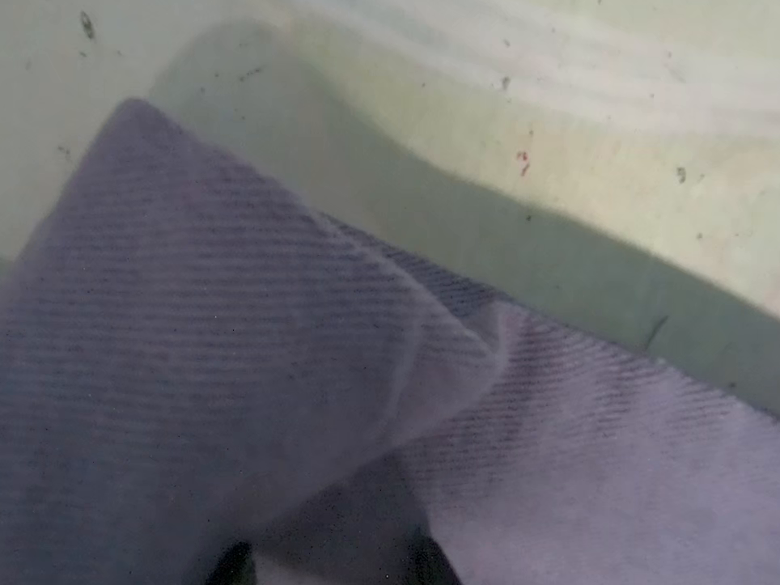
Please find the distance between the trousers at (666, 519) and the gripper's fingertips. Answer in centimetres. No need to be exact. My estimate: 7 cm.
